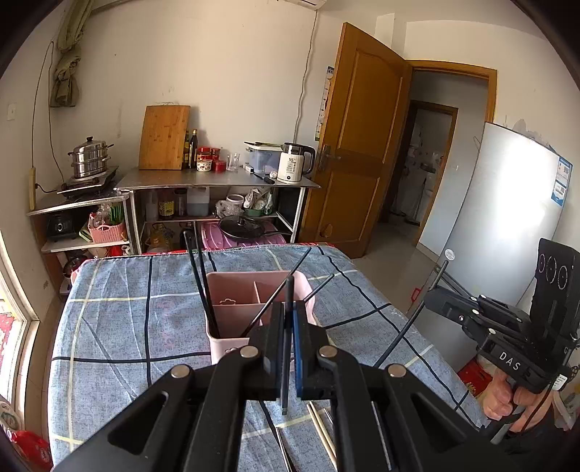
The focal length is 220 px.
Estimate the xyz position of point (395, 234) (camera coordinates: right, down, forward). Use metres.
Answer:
(1.581, -0.228, 2.971)

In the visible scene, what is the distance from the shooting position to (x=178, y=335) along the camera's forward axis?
1.104ft

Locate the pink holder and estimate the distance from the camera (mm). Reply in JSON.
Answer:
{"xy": [250, 309], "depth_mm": 291}

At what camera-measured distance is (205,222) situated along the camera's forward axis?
4.866ft

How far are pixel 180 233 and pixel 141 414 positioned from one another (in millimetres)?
1625

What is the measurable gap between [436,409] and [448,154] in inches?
118.62

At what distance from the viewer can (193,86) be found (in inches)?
42.19

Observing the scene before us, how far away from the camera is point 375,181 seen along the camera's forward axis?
168.4 cm

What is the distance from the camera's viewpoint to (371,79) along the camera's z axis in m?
1.152

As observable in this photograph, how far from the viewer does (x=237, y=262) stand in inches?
21.85

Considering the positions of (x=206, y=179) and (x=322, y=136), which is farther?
(x=322, y=136)

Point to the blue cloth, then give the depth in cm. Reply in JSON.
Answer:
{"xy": [116, 327], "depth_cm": 30.7}

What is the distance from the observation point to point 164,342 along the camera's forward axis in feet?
1.040

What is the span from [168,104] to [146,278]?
49.83 inches

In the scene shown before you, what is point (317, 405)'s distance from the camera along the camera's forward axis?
0.913ft

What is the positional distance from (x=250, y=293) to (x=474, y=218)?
0.983 m

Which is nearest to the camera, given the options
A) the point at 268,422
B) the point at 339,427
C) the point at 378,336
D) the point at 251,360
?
the point at 339,427

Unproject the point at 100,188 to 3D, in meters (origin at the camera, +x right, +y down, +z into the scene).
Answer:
(-0.963, -0.315, 0.826)

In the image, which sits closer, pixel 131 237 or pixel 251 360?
pixel 251 360
